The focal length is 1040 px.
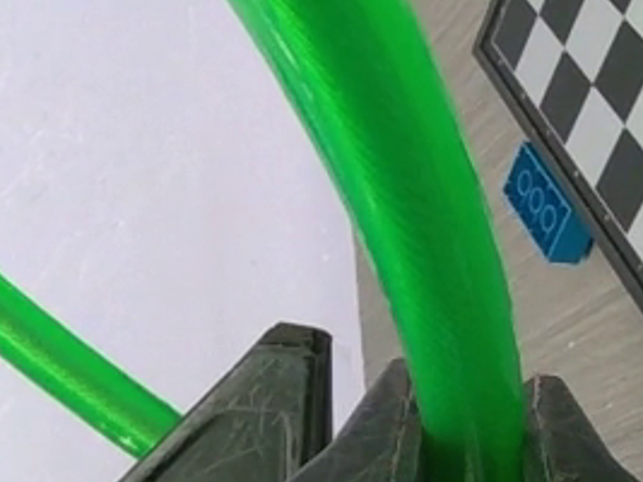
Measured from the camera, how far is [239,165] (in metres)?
0.894

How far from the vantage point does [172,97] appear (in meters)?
0.895

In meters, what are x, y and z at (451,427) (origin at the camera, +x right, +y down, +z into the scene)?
(0.014, 0.020, 0.109)

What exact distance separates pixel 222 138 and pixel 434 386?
0.804 m

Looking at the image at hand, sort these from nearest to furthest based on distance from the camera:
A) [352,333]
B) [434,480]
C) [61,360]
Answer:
1. [434,480]
2. [61,360]
3. [352,333]

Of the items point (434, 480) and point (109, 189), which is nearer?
point (434, 480)

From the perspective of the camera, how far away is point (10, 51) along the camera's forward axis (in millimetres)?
861

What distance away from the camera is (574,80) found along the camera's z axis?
1.623ft

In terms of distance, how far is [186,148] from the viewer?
34.79 inches

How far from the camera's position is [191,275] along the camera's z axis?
84.3cm

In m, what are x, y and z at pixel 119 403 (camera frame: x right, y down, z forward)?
(-0.039, 0.032, 0.213)

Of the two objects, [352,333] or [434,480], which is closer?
[434,480]

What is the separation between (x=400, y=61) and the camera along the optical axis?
0.275 feet

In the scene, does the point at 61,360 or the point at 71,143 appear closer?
the point at 61,360

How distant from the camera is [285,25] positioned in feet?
0.267

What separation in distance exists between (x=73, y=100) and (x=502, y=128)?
39.8 centimetres

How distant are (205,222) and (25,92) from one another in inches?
6.55

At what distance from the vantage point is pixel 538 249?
0.551m

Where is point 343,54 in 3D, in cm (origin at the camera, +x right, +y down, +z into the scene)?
(0.2, -1.4, 8.2)

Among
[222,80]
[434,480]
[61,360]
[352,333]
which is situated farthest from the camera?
[222,80]

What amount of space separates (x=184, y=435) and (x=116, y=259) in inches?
25.24

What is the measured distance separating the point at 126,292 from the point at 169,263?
0.041m
